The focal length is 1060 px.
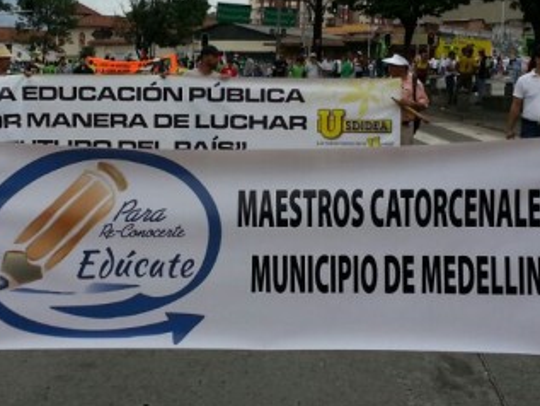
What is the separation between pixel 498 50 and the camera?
183ft

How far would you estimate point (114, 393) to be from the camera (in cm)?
539

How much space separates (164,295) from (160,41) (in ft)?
205

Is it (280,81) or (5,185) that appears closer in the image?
(5,185)

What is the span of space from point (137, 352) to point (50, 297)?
6.19ft

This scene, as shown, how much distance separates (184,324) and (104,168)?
729mm

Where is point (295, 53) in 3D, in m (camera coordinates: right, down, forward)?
(1.82, -10.76, 75.95)

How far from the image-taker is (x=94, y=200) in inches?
170

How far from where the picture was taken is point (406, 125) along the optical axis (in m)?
12.1

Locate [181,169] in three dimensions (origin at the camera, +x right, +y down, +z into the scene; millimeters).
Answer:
(-366, -137, 4338)

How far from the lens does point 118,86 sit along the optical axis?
10.1 metres

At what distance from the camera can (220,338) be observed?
438 cm

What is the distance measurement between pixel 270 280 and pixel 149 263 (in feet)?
1.65

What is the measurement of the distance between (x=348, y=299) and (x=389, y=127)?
7084mm

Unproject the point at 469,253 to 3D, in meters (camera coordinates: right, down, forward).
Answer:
(0.81, 0.20, 4.33)

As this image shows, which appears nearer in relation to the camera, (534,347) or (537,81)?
(534,347)

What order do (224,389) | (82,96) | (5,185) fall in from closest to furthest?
(5,185)
(224,389)
(82,96)

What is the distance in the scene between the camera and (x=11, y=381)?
5555 mm

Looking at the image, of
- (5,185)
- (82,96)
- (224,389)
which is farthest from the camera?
(82,96)

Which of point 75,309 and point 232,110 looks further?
point 232,110

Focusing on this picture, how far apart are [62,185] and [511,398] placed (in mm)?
2584

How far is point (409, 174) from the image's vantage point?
4321mm

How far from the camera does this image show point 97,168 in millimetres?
4317
